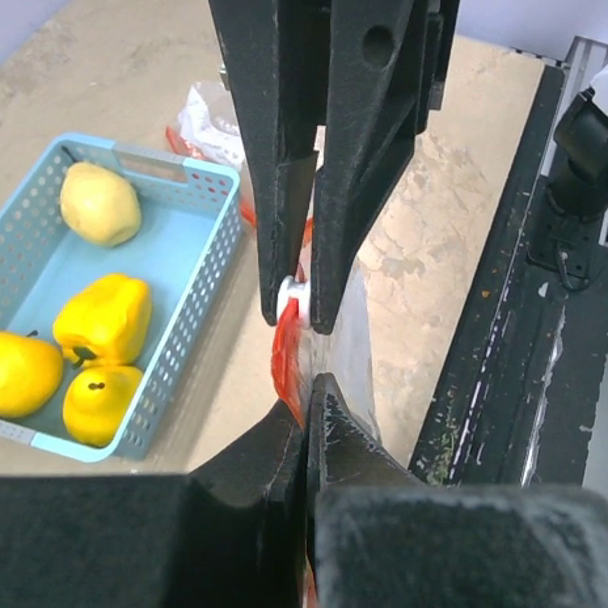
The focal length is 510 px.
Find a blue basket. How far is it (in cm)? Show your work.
Location: (25, 267)
Edges: (12, 438), (135, 147)
Span in pixels = √((135 − 12)² + (438 − 147)²) = 316 px
True span ≈ 29.4 cm
Distance = focal length × true span ÷ span in pixels = 510 × 29.4 ÷ 316 = 47.4 cm
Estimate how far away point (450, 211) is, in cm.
59.1
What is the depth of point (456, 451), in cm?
46.7
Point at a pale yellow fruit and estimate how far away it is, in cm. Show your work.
Location: (97, 201)
Edges: (89, 241), (112, 172)
Span in pixels = √((112 − 89)² + (241 − 172)²) = 73 px
True span ≈ 7.6 cm
Distance = focal length × true span ÷ span in pixels = 510 × 7.6 ÷ 73 = 53.1 cm
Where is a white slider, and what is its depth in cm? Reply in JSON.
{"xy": [296, 290], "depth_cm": 14.8}
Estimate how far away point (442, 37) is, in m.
0.153
